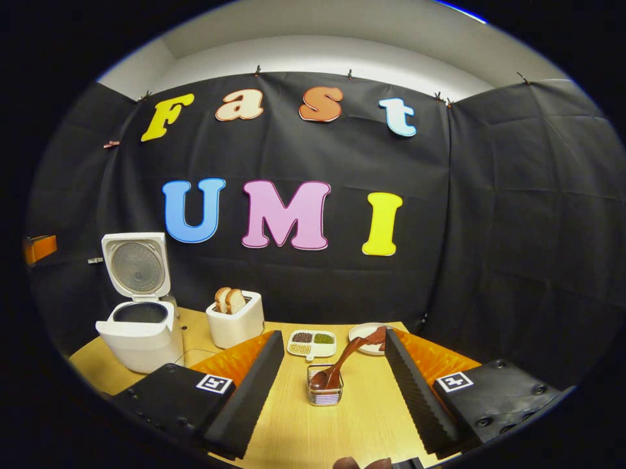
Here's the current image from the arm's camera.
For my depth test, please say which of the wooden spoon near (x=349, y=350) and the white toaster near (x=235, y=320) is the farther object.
the white toaster
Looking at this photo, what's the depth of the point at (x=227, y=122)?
32.4 in
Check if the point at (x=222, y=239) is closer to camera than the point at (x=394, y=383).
no
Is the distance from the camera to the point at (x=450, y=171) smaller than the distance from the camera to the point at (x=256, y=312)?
no
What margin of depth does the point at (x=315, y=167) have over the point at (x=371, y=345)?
11.0 in
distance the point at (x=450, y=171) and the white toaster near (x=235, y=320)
48.3 in
